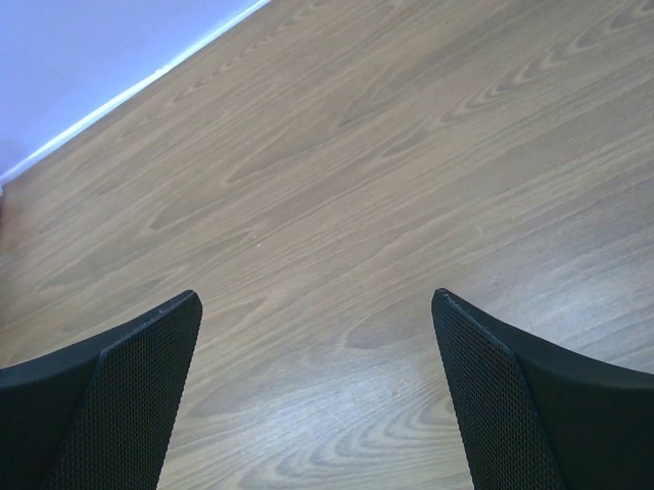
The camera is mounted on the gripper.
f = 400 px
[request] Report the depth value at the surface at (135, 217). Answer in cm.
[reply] Depth: 47.0 centimetres.
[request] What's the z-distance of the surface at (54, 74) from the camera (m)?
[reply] I'd estimate 0.539 metres.
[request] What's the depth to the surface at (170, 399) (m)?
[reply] 0.121 metres, roughly.
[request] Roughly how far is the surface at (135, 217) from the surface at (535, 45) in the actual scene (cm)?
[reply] ~44.5 centimetres
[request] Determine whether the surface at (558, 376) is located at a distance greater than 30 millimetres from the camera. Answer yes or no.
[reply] yes
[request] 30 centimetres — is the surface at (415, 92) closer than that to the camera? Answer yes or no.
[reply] no
